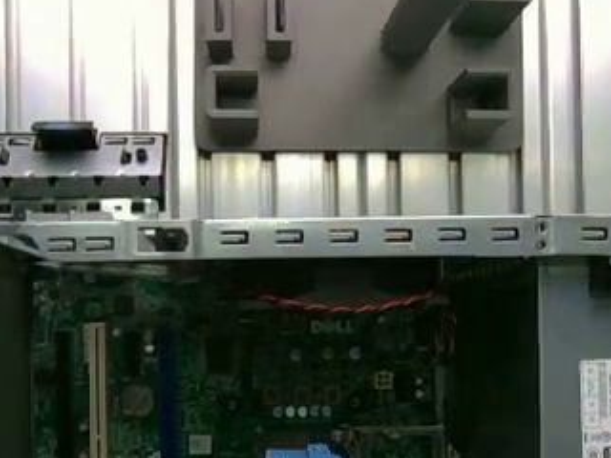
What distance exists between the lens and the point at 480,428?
39.9cm

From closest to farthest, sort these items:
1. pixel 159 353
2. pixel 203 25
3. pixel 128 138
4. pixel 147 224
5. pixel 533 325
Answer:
pixel 147 224, pixel 533 325, pixel 128 138, pixel 159 353, pixel 203 25

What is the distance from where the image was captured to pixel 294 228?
12.02 inches

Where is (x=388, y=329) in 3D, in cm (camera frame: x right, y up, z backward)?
(5.0, -6.1, -45.8)

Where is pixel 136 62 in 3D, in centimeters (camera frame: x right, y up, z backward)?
(-10.6, 10.3, -48.2)

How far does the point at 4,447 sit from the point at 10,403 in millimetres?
26

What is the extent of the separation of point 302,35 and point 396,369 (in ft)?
0.704

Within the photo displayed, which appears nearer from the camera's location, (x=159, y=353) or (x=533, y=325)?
(x=533, y=325)

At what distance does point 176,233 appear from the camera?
0.987 ft

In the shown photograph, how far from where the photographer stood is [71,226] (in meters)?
0.297

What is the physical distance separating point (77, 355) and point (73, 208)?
13.1 cm

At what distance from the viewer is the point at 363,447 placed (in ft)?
1.465

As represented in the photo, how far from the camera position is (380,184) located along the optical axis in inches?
19.13

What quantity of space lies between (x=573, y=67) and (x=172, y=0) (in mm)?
259

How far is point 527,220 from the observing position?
0.314 m

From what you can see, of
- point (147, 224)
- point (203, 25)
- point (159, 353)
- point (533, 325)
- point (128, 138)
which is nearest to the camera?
point (147, 224)

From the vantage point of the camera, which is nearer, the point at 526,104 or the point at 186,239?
the point at 186,239

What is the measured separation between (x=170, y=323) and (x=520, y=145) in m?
0.248

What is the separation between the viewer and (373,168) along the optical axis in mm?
487

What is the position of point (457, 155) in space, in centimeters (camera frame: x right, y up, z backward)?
(9.6, 4.6, -49.6)

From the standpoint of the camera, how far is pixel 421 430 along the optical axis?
0.447 meters

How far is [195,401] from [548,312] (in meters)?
0.219

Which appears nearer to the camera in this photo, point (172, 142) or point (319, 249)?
point (319, 249)
